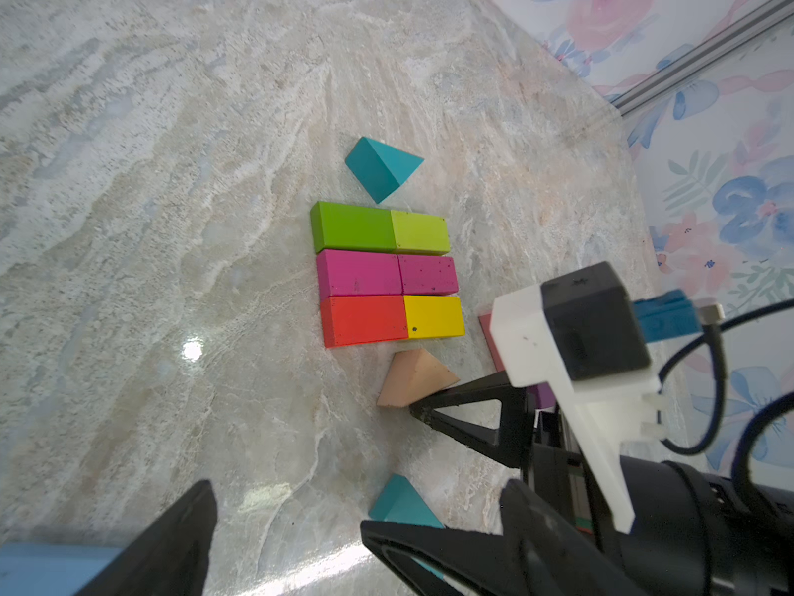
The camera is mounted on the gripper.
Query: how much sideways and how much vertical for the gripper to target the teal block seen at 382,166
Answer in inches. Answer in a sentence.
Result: Shift 0.6 in right and 2.4 in up.
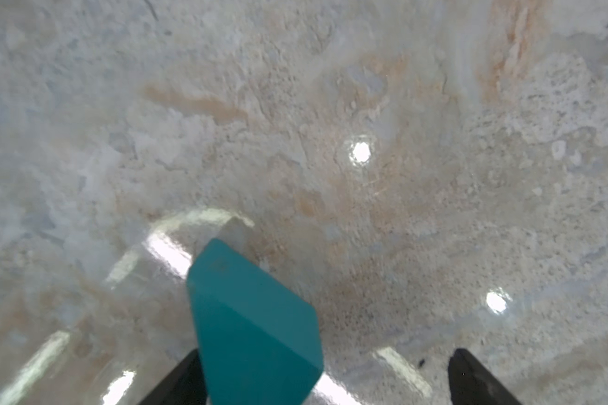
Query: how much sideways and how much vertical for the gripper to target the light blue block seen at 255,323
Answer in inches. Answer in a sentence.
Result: Shift 0.7 in left and 1.1 in up.
